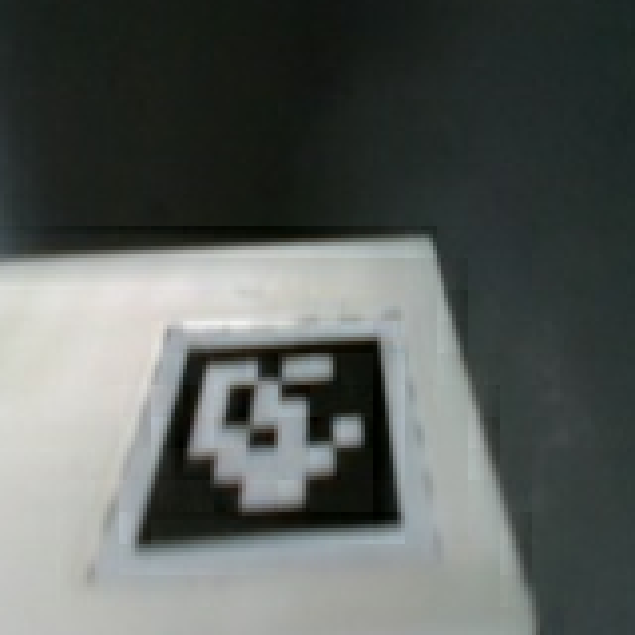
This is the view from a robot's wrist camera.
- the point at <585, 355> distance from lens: 13 cm
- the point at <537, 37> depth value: 12 cm
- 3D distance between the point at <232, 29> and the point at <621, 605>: 12 cm
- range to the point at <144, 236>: 13 cm
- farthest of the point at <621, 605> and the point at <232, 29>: the point at <621, 605>
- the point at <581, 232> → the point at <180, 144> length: 8 cm
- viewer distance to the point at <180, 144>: 12 cm
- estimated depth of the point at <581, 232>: 13 cm
